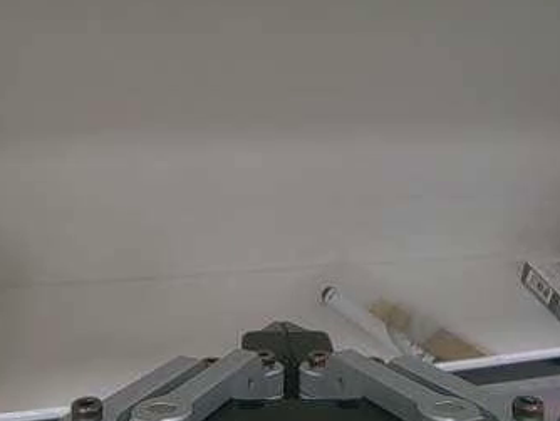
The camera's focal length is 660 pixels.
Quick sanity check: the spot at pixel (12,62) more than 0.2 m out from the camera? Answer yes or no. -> yes
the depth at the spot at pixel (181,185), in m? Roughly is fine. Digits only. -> 0.55
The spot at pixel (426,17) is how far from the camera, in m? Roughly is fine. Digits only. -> 0.52
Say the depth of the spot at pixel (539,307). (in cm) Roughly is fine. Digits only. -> 62
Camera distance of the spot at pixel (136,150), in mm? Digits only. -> 519
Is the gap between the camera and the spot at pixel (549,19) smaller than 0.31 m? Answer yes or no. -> no
